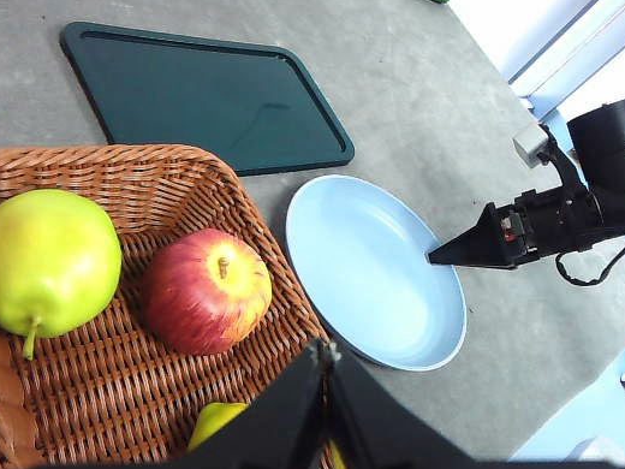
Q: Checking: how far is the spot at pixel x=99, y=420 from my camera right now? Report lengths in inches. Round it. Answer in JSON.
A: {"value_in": 12}
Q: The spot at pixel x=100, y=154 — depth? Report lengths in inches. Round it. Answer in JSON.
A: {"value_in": 13}
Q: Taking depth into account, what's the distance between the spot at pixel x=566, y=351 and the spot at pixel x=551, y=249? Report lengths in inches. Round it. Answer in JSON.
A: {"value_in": 8}
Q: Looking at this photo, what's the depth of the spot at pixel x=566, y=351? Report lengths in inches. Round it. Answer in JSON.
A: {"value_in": 24}
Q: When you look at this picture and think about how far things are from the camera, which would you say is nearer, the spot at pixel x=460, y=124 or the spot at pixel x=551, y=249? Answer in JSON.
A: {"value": "spot at pixel x=551, y=249"}
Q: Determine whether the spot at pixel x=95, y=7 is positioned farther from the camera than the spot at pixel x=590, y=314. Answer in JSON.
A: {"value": false}
